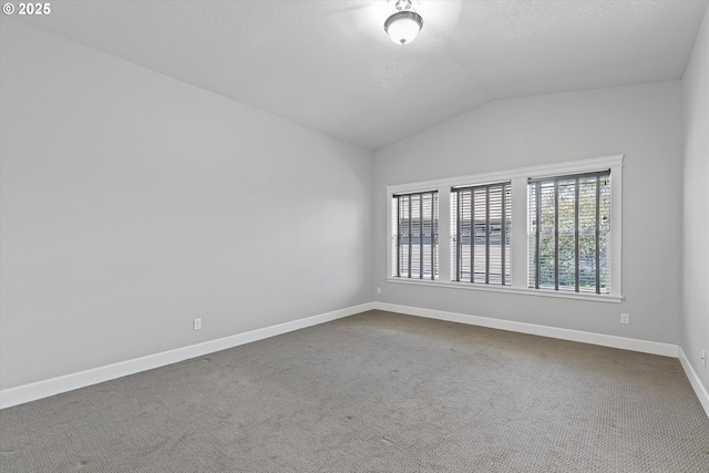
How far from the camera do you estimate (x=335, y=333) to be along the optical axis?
4668 mm

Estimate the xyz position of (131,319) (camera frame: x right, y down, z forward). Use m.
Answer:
(-2.11, 0.79, 3.34)

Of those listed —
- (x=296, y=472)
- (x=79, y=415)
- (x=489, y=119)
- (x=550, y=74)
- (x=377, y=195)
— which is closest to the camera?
(x=296, y=472)

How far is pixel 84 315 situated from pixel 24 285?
1.60ft

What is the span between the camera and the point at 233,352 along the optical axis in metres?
3.92

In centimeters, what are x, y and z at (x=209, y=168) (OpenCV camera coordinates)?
(-162, -76, 396)

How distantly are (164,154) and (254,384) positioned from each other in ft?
7.97

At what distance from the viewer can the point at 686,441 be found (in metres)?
2.18

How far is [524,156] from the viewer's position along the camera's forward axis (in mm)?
4648

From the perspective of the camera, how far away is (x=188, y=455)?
2.07m

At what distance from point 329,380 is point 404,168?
148 inches

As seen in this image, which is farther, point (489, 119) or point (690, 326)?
point (489, 119)

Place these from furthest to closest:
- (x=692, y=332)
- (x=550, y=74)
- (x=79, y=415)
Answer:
(x=550, y=74) > (x=692, y=332) > (x=79, y=415)

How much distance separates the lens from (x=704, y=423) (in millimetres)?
2367

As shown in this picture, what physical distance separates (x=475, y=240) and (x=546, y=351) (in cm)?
179

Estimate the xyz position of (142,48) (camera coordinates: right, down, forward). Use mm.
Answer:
(-1899, -1686, 3166)

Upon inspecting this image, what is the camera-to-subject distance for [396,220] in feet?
20.0

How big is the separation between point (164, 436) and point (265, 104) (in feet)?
11.7

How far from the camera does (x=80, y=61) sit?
3.06m

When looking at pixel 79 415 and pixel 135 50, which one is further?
pixel 135 50

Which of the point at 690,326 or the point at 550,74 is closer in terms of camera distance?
the point at 690,326

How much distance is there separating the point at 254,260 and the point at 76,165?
6.52ft

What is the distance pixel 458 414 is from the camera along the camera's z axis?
8.30 ft
